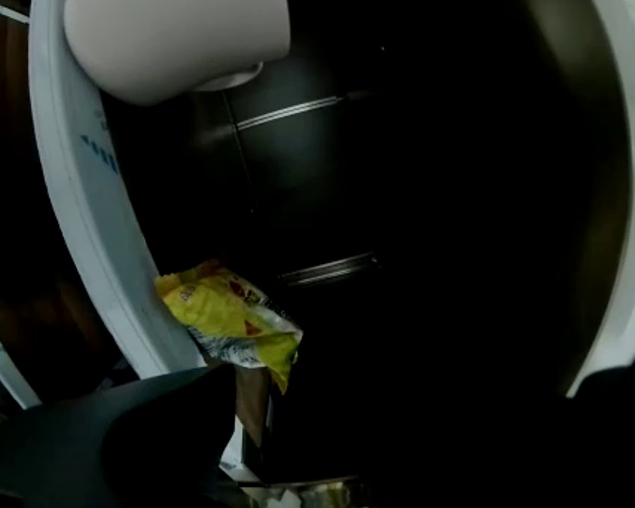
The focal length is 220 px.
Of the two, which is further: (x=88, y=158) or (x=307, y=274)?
(x=307, y=274)

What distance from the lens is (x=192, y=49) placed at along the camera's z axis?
6.9cm

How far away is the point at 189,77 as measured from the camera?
84 millimetres

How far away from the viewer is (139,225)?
8.9 cm

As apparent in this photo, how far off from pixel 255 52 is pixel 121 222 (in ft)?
0.347

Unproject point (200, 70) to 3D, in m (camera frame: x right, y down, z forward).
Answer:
(-0.054, -0.092, 0.083)

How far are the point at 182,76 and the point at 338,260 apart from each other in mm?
463

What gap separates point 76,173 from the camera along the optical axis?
0.056 metres

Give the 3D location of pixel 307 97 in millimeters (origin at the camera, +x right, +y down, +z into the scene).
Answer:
(-11, -318, 406)

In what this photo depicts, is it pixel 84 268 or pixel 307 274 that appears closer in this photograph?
pixel 84 268

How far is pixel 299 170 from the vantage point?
1.464 ft

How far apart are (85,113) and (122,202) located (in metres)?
0.045

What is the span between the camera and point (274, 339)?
0.359ft

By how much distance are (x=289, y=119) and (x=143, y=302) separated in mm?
445

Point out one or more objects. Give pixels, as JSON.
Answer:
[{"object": "white cup", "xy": [177, 2]}, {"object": "yellow snack packet", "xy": [228, 318]}]

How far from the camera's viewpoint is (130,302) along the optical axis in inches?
2.93

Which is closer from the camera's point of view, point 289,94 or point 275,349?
point 275,349

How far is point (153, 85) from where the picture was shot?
7.6cm
